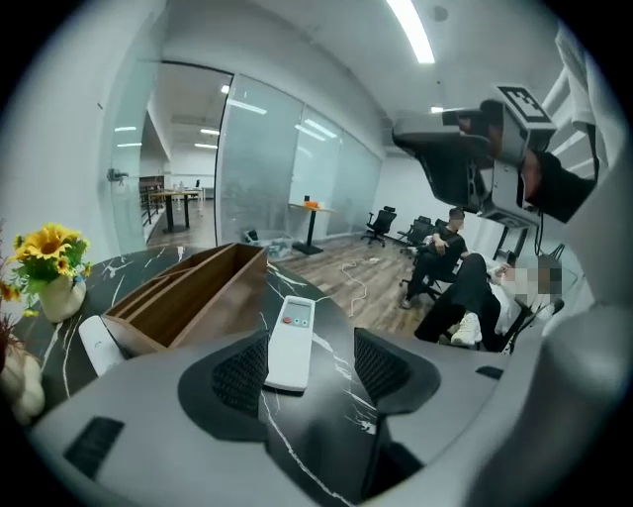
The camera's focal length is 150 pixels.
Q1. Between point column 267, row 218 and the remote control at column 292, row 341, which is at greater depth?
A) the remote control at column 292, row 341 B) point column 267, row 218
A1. B)

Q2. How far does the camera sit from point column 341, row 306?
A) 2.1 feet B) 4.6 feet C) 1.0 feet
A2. B)

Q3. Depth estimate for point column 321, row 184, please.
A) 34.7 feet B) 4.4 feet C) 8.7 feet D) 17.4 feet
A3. C)

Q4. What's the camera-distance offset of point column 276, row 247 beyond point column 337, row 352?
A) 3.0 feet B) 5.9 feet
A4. B)

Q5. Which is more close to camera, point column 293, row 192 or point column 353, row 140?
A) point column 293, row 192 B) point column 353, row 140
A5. A)

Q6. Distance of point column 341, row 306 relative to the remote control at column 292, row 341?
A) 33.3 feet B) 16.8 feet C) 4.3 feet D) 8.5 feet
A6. C)

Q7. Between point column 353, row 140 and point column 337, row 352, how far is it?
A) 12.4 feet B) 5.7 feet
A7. A)

